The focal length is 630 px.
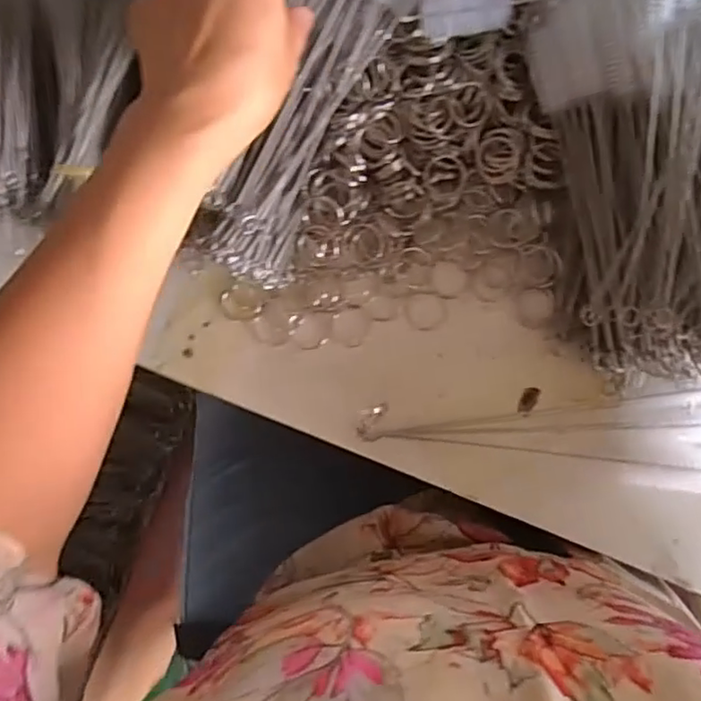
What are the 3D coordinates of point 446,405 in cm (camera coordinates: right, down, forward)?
(5.8, 3.3, 38.3)

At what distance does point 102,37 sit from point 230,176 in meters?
0.10

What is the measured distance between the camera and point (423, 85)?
1.192 ft

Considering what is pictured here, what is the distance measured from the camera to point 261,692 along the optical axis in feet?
0.69

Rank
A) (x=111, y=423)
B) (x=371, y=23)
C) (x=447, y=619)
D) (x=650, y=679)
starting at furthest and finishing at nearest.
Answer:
(x=371, y=23) > (x=111, y=423) > (x=447, y=619) > (x=650, y=679)

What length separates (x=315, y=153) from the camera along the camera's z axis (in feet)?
1.22

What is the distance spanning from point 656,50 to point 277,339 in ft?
0.83

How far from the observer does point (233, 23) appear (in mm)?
278

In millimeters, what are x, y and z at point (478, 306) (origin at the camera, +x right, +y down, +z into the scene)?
(79, -27, 389)

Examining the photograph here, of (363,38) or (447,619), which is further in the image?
(363,38)

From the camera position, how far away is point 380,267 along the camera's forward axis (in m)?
0.38

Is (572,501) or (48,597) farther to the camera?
(572,501)

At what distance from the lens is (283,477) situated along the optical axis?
49.9 cm

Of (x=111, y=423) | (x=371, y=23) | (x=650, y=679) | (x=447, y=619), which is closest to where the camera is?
(x=650, y=679)

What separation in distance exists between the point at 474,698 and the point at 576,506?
189 mm

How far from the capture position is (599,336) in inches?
13.59

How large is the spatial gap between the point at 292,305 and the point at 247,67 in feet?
0.48

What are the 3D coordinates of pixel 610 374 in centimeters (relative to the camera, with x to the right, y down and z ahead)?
(15.1, 1.4, 36.5)

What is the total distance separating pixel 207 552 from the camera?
0.49m

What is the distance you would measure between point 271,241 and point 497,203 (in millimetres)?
139

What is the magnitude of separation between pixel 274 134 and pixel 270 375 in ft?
0.47

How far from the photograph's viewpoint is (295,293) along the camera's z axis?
1.269 feet

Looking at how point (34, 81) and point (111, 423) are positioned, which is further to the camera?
point (34, 81)
